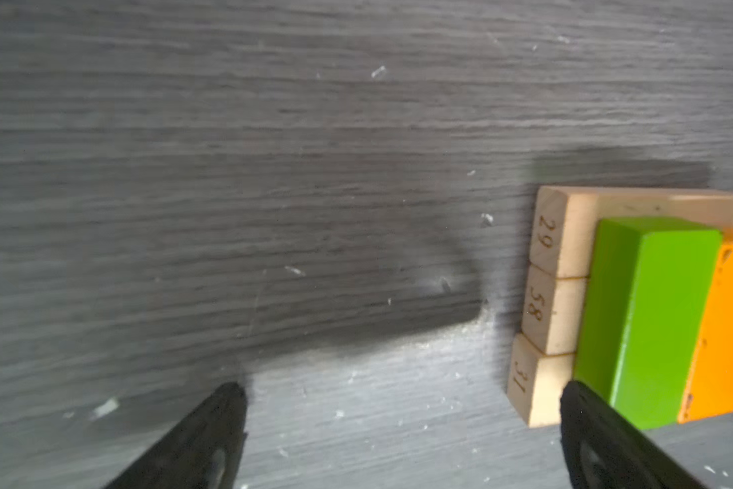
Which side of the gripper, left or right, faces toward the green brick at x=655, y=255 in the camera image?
right
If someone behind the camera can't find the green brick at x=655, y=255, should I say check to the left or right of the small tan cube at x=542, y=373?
right
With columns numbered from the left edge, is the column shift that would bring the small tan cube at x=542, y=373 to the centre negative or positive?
negative
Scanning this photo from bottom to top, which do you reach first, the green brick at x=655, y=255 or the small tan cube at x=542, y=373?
the small tan cube
